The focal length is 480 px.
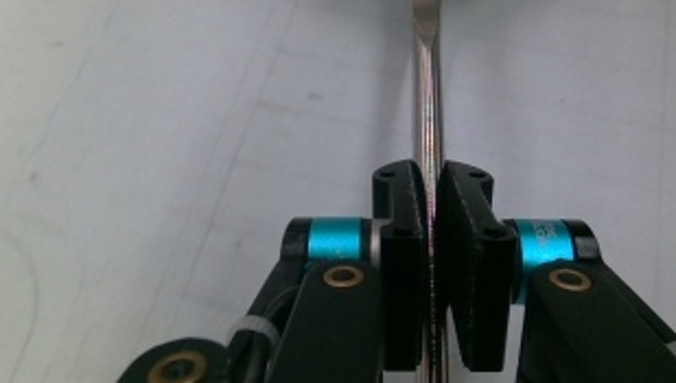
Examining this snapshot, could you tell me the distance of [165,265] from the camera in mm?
134

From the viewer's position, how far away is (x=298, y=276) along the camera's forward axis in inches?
3.06

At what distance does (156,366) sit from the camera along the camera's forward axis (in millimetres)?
58

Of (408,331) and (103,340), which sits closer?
(408,331)

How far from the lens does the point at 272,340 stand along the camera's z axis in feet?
0.215

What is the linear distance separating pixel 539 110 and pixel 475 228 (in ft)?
0.258

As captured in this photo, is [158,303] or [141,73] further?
[141,73]

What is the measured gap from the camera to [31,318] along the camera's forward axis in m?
0.133

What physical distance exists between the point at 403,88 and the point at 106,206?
93 millimetres

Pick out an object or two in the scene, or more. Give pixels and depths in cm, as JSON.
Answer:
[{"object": "handle", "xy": [427, 82], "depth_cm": 12.3}]

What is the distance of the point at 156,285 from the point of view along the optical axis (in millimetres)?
132

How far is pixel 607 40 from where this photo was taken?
0.143 m

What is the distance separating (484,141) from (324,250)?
0.076 meters

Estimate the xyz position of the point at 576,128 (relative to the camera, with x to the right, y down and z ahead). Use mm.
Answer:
(71, -19, 134)

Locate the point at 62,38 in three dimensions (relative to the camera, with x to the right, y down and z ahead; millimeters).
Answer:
(-90, -51, 164)

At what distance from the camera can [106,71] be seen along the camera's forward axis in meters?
0.157

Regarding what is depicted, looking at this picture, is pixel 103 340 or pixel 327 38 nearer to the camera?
pixel 103 340

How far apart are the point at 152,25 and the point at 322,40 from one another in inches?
2.27
